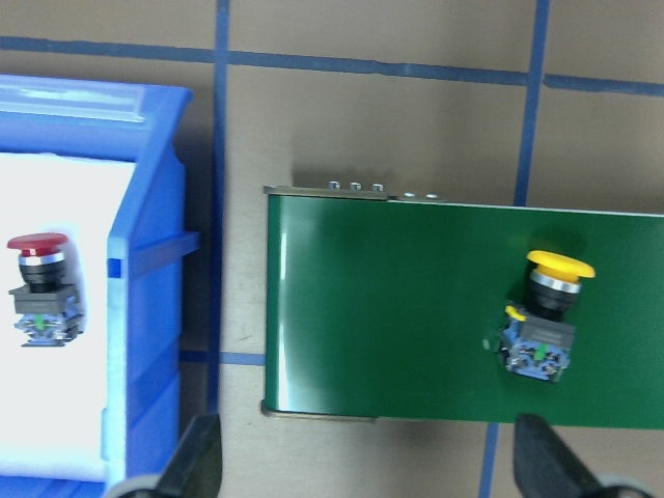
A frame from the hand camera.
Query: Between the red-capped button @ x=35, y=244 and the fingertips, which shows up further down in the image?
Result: the fingertips
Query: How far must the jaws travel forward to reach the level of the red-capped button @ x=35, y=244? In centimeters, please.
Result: about 18.5 cm
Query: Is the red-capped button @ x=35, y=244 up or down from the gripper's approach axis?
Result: up
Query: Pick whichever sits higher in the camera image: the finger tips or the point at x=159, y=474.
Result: the finger tips
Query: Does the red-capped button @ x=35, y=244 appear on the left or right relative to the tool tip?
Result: left
